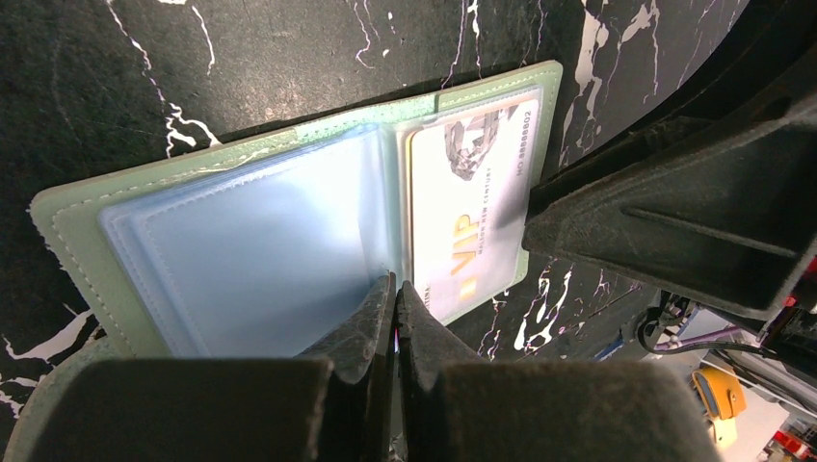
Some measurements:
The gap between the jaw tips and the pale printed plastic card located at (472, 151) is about 5.4 cm.
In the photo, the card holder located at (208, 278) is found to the left of the gripper.
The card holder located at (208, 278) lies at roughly 10.9 cm from the camera.
